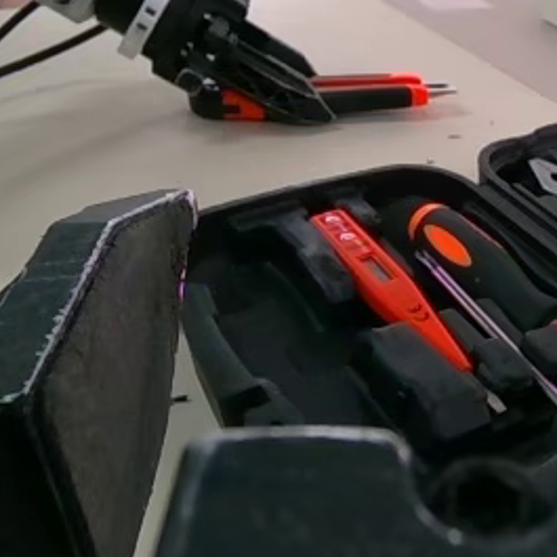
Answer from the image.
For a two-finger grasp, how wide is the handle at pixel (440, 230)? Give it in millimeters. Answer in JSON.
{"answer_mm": 22}
